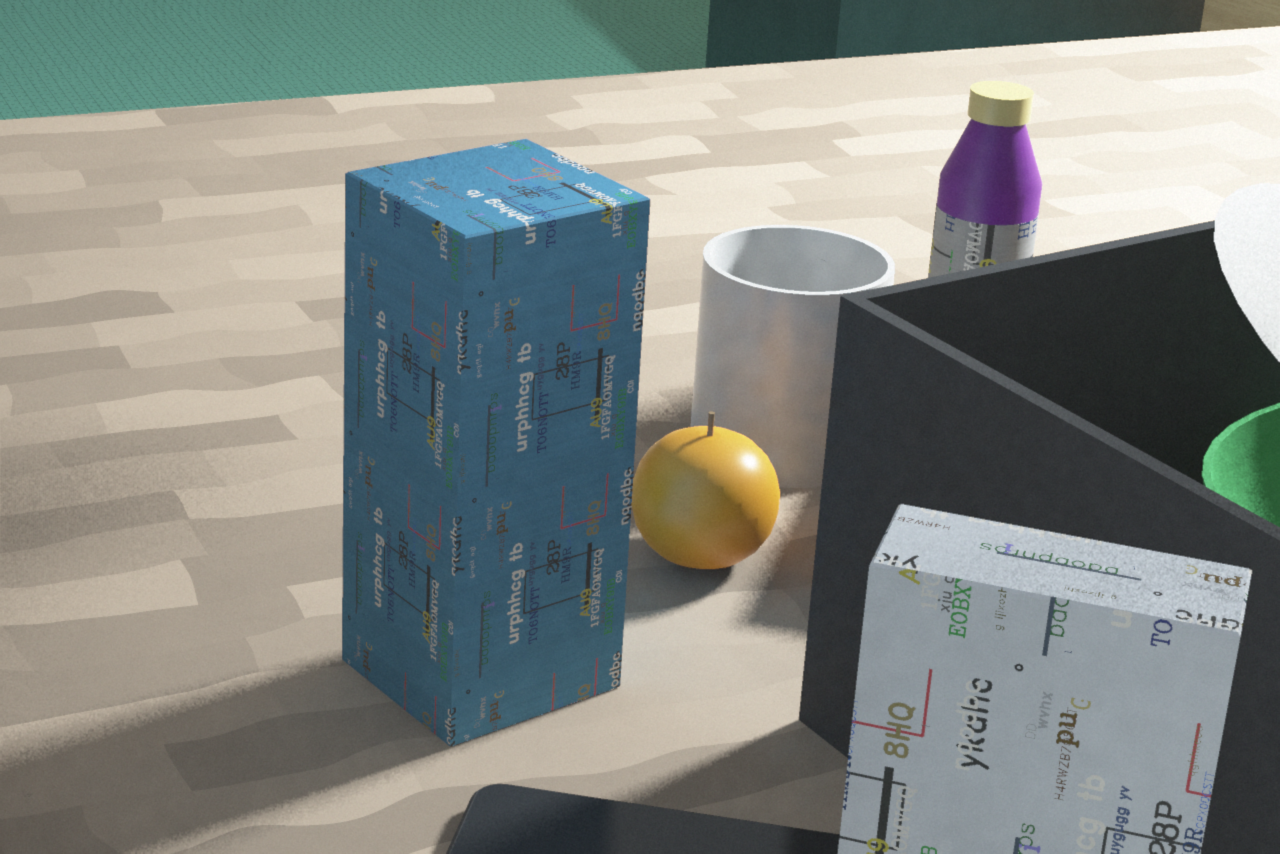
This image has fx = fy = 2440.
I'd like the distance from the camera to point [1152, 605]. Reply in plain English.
618 millimeters or so.
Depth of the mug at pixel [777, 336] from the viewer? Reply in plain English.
The mug at pixel [777, 336] sits about 1056 millimeters away.
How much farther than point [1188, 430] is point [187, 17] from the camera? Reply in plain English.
My estimate is 3201 millimeters.
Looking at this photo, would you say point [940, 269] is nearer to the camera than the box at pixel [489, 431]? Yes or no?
no
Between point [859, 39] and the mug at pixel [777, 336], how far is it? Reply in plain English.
2358 millimeters
